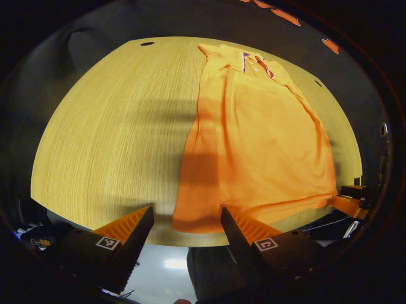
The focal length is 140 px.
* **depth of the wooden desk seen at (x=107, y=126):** 6.9 inches
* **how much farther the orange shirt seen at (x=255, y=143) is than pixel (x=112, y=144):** 1.4 inches
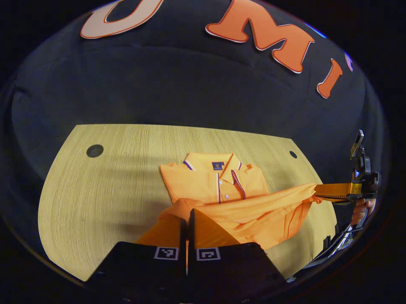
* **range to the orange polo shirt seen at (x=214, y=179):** 14.2 inches
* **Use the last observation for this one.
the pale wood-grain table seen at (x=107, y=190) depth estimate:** 10.0 inches
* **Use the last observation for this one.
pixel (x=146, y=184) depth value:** 11.9 inches
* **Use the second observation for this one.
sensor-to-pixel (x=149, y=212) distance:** 10.0 inches
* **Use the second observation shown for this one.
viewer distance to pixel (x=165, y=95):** 14.4 inches
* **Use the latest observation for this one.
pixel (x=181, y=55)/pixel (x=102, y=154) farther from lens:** pixel (x=102, y=154)
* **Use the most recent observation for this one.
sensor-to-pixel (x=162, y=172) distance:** 13.0 inches
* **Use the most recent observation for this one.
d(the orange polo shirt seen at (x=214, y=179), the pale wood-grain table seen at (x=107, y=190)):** 11.2 inches
